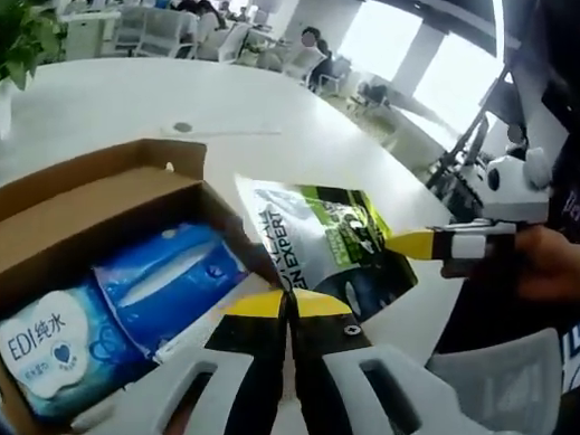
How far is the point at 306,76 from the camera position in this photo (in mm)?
2661

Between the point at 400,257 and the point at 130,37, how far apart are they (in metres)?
2.954

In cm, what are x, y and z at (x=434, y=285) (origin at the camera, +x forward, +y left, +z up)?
(39.1, -28.1, -14.1)

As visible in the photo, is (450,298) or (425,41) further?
(425,41)

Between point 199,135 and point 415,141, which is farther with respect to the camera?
point 415,141

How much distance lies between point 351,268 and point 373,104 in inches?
184.68

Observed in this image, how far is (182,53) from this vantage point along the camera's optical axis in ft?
5.792

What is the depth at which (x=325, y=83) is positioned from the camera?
2.958 meters

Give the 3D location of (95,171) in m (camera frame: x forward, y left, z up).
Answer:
(0.234, 0.260, 0.052)

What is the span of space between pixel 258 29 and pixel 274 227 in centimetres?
399.6

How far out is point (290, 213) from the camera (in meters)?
0.162

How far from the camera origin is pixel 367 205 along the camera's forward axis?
22.2 centimetres

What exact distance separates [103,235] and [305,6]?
676.6cm

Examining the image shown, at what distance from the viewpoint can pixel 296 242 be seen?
0.152m

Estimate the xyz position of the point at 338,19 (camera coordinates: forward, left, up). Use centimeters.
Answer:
(405.8, -120.2, 458.2)

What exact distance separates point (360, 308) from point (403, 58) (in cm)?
544.9

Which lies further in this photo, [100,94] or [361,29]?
[361,29]

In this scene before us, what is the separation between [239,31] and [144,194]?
2710mm

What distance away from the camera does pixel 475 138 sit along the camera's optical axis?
28.08 inches

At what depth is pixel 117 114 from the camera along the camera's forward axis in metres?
0.365

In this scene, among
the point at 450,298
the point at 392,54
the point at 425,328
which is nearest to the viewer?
the point at 425,328

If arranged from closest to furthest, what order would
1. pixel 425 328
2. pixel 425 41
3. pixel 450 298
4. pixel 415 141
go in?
pixel 425 328
pixel 450 298
pixel 415 141
pixel 425 41

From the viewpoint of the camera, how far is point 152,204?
0.611ft
